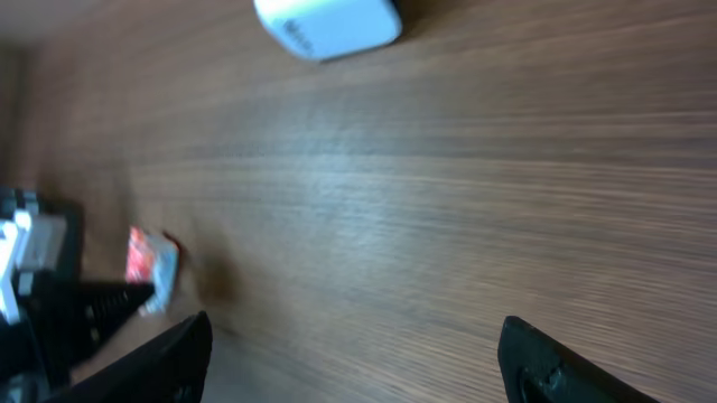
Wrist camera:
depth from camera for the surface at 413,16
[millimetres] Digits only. 243
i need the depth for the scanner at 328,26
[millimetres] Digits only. 238
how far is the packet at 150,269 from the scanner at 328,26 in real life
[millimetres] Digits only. 280
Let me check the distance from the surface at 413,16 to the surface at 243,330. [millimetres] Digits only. 276
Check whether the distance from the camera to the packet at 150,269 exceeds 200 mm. Yes.
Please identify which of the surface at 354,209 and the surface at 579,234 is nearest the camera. surface at 579,234
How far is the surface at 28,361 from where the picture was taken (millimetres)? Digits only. 252
